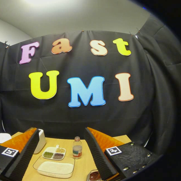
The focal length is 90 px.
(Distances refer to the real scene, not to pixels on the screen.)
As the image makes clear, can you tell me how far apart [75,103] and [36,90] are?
1.334 feet

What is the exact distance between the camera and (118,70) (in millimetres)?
885

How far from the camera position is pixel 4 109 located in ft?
2.04

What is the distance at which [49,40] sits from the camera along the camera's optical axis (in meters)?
0.84

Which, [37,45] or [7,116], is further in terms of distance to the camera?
[37,45]

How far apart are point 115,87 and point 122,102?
0.18 metres

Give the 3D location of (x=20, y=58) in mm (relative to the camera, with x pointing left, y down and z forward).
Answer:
(781, -446, 745)

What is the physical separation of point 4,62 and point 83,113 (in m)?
1.13

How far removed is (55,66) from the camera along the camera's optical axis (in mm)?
812

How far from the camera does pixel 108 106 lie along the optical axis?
2.739ft

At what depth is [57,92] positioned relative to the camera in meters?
0.80

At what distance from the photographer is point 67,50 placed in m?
0.85

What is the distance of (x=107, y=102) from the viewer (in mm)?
838

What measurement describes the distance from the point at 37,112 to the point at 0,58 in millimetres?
904

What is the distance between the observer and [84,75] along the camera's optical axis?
33.21 inches

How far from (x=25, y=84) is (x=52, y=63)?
38.6cm

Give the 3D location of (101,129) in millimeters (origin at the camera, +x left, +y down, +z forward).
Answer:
(-132, 424, 807)

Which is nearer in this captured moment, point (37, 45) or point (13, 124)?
point (13, 124)

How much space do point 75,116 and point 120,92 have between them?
0.51 metres

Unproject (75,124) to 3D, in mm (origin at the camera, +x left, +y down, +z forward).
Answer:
(128, 367, 791)
